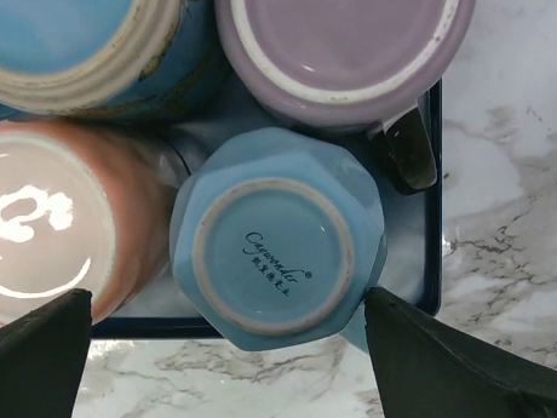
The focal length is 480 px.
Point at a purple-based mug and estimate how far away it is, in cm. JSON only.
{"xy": [345, 17], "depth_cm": 14.8}
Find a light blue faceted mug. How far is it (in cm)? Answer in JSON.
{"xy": [276, 241], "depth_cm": 13.9}
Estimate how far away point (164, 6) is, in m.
0.130
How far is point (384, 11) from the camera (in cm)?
14.6
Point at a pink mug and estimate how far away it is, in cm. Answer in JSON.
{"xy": [24, 223], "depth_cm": 16.9}
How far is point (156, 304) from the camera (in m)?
0.266
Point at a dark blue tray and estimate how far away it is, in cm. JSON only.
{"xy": [145, 326], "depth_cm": 27.0}
